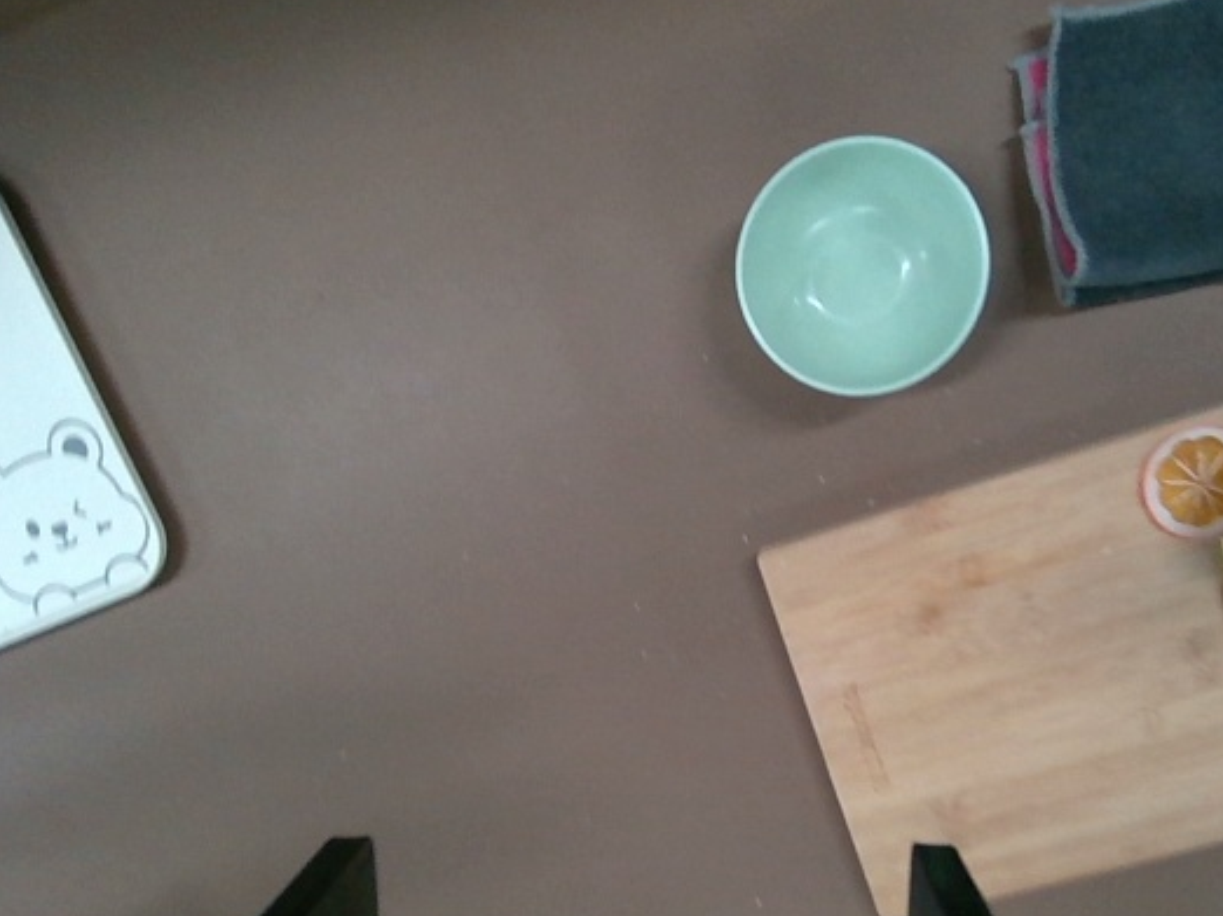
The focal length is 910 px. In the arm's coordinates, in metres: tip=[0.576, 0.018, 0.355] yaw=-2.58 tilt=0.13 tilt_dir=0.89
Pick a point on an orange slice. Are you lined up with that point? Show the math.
Orange slice: at (1198, 474)
Spot straight below the gripper: (764, 540)
Offset right in the image ≈ 0.226 m
Offset up in the image ≈ 0.038 m
Image right, in the arm's axes = (cos(yaw), sin(yaw)) = (cos(-2.58), sin(-2.58)) = (-0.846, -0.533)
Image up, in the arm's axes = (-sin(yaw), cos(yaw)) = (0.533, -0.846)
Move = offset right × image right + offset up × image up = 0.226 × (-0.846, -0.533) + 0.038 × (0.533, -0.846) = (-0.171, -0.153) m
New position = tip + move = (0.576, 0.018) + (-0.171, -0.153) = (0.405, -0.135) m
Distance to move = √((-0.171)² + (-0.153)²) = 0.229 m
Lined up (within 0.02 m)? 0.229 ≥ 0.02, so no
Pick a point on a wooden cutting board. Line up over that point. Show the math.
Wooden cutting board: at (1025, 666)
Spot straight below the gripper: (764, 540)
Offset right in the image ≈ 0.145 m
Offset up in the image ≈ -0.069 m
Image right, in the arm's axes = (cos(yaw), sin(yaw)) = (cos(-2.58), sin(-2.58)) = (-0.846, -0.533)
Image up, in the arm's axes = (-sin(yaw), cos(yaw)) = (0.533, -0.846)
Move = offset right × image right + offset up × image up = 0.145 × (-0.846, -0.533) + (-0.069) × (0.533, -0.846) = (-0.159, -0.019) m
New position = tip + move = (0.576, 0.018) + (-0.159, -0.019) = (0.417, -0.001) m
Distance to move = √((-0.159)² + (-0.019)²) = 0.160 m
Lined up before the move (within 0.02 m)? 0.160 ≥ 0.02, so no
